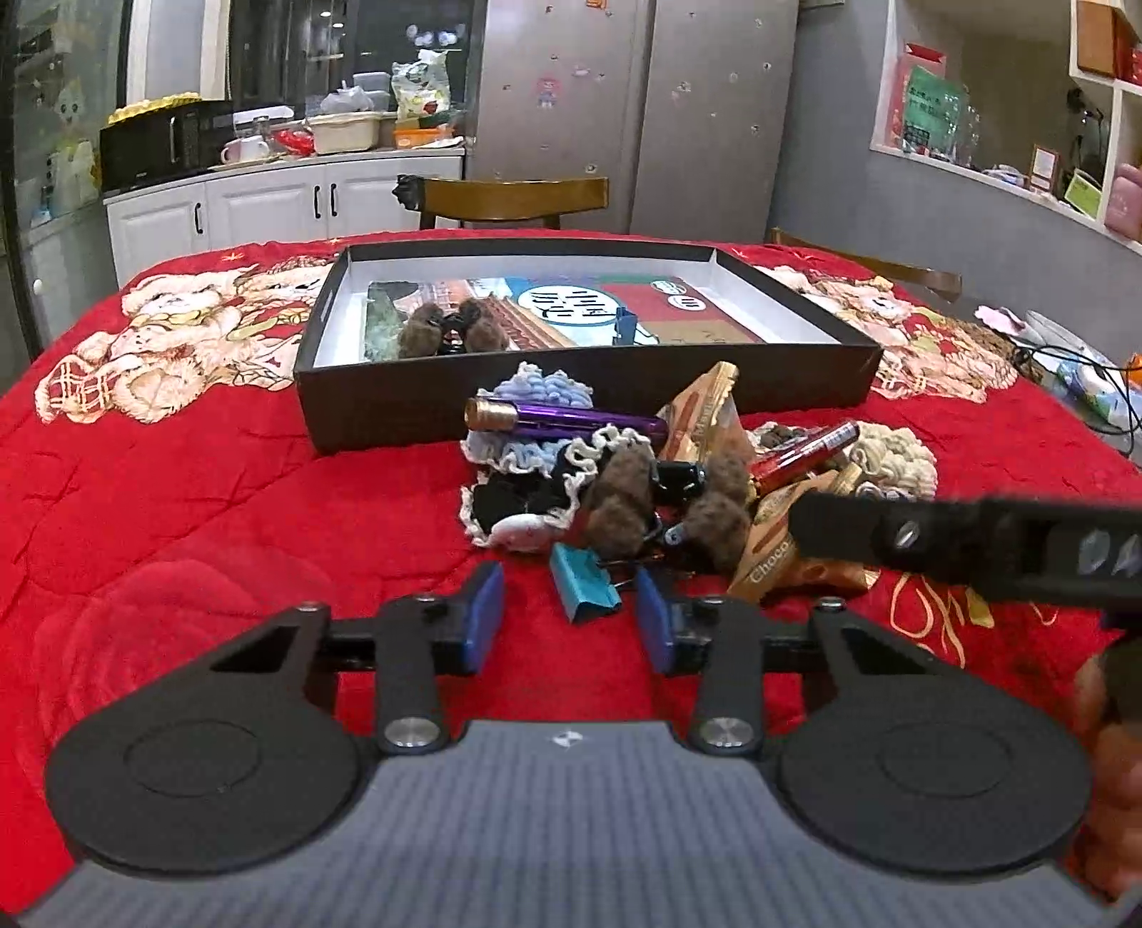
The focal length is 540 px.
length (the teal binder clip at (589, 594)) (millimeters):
23
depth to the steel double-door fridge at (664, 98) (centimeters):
121.1
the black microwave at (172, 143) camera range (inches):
45.6
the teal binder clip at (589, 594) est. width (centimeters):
1.6
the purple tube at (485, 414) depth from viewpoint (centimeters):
18.8
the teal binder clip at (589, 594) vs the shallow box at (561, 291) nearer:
teal binder clip
